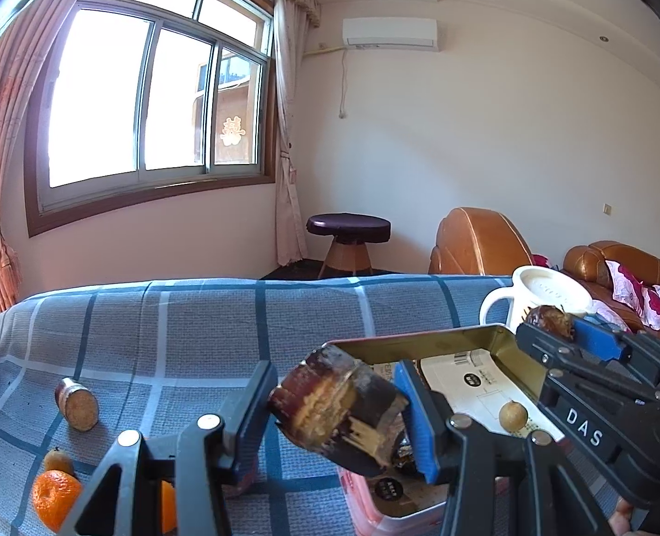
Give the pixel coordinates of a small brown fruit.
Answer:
(57, 460)

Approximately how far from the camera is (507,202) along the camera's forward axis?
6.492ft

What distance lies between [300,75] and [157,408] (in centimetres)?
271.9

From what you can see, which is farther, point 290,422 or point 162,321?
point 162,321

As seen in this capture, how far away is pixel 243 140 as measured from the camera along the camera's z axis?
1923 millimetres

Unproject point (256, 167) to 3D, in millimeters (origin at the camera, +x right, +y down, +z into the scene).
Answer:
(-567, -789, 2052)

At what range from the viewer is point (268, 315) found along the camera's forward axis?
10.60 inches

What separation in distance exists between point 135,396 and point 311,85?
2637mm

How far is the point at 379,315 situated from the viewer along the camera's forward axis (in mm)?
284

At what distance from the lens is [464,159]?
2.002 m

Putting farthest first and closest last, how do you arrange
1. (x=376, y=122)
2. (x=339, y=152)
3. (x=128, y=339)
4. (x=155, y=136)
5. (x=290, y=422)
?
(x=339, y=152), (x=376, y=122), (x=155, y=136), (x=128, y=339), (x=290, y=422)

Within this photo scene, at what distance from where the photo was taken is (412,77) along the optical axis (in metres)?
1.906

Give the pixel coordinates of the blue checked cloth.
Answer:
(204, 331)

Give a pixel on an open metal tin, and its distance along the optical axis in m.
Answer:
(436, 342), 0.245 m

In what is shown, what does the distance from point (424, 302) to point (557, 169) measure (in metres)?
2.488

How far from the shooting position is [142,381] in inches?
8.10

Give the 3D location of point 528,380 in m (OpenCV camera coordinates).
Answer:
(0.200, 0.108, 0.216)

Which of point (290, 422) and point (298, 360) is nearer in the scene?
point (290, 422)

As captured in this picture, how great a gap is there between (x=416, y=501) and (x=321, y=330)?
0.178 m

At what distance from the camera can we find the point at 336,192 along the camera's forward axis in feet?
7.910
